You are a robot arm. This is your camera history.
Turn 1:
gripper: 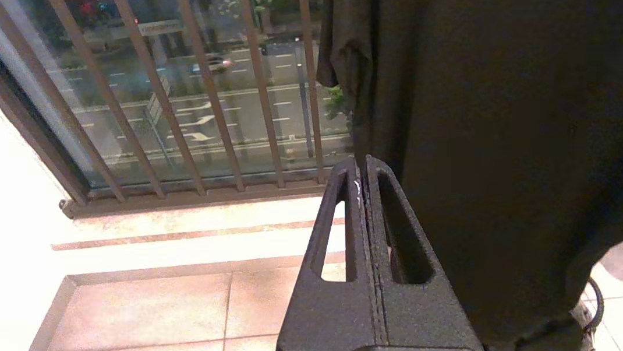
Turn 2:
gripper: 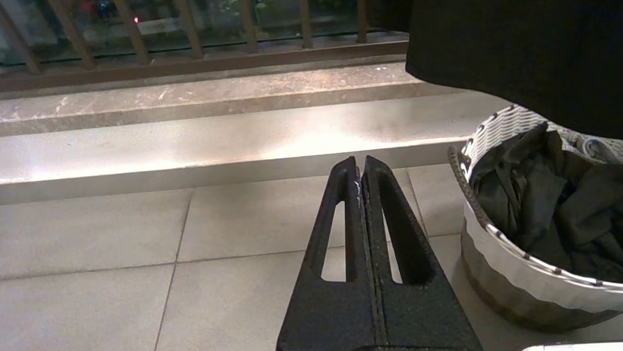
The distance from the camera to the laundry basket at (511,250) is 19 inches.
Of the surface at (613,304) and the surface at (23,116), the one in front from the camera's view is the surface at (613,304).
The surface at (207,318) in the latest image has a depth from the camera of 30 inches.
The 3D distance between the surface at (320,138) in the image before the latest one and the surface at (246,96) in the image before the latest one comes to 9 inches.
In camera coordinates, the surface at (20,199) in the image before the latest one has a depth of 42 inches.
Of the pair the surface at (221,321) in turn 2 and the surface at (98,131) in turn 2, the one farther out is the surface at (98,131) in turn 2.
